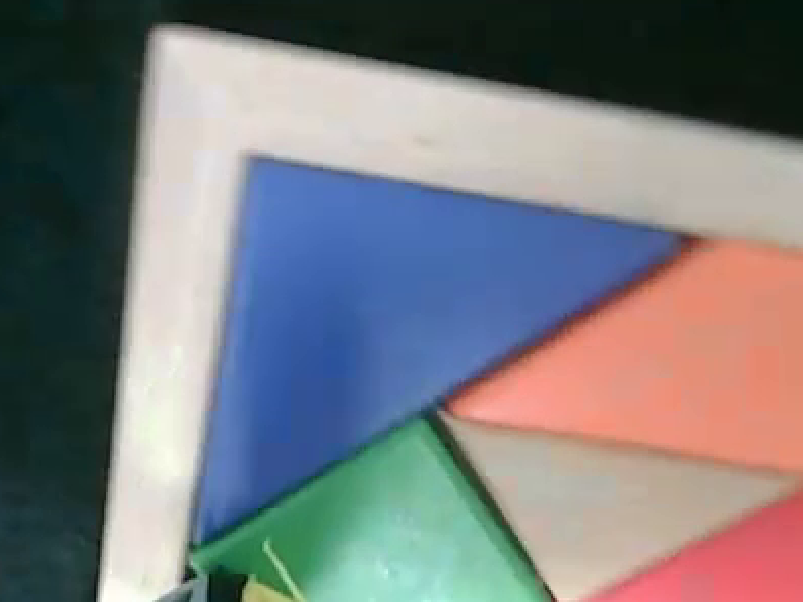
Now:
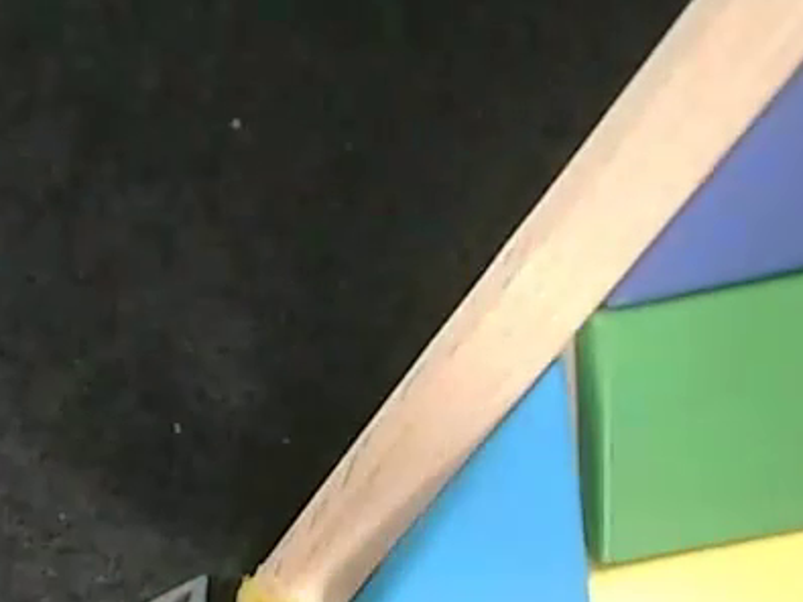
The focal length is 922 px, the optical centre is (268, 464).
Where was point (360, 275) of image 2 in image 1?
[6, 580]
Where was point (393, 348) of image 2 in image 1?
out of view
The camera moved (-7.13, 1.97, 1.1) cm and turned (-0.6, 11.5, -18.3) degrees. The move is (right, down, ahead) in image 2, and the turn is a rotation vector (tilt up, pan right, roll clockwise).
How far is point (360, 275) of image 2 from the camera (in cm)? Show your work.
Same point in image 1: (6, 580)
Lens distortion: small
With the camera's turn undone = (6, 580) rotated by (0.6, -11.5, 18.3) degrees = (-230, 453)
Parallax in x = -230 - 360 = -590 px
Pixels from centre = -230 - 268 = -498 px
Depth = (focal length × move right - pixels from centre × move ahead) / parallax = (922 × (-7.13) - (-498) × 1.1) / (-590) = (-6573.86 - (-547.8)) / (-590) = -6026.06 / (-590) = 10.2 cm
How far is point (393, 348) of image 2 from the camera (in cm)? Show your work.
Same point in image 1: out of view, so can't triangulate
Estimated depth ≈ 10.8 cm
